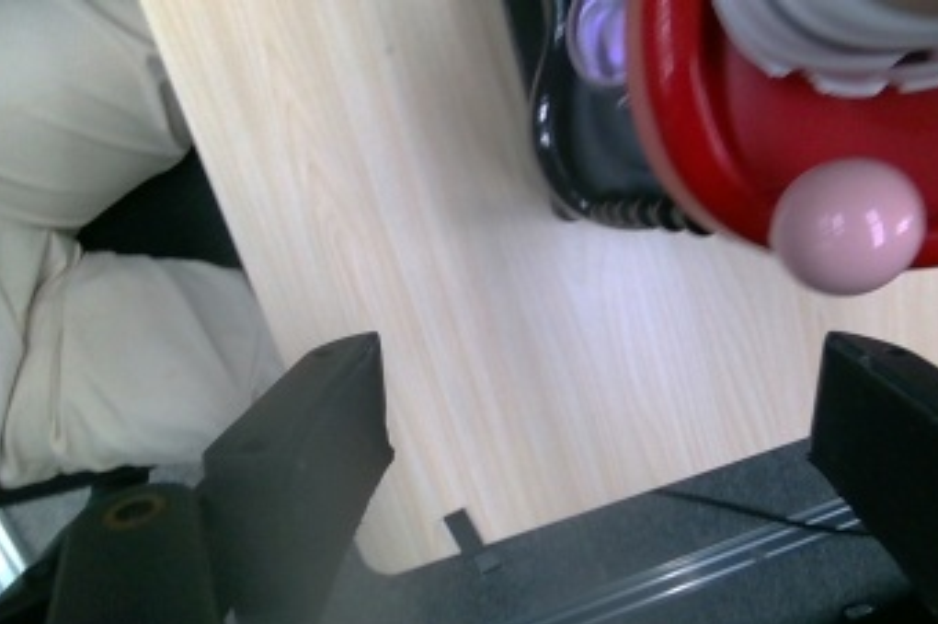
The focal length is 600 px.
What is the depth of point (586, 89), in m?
0.34
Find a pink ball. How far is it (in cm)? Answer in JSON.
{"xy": [848, 225], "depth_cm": 12.6}
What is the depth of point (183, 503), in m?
0.06
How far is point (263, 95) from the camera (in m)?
0.42
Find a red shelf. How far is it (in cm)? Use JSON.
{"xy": [931, 153], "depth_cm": 14.8}
